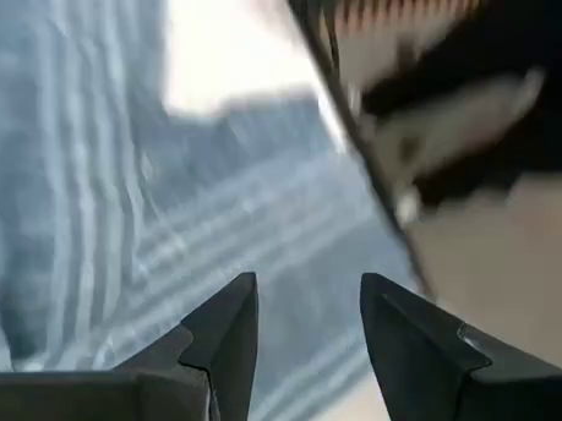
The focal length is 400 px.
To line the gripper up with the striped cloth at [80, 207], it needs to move fourteen centimetres left.
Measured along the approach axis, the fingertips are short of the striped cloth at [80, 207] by fifteen centimetres.
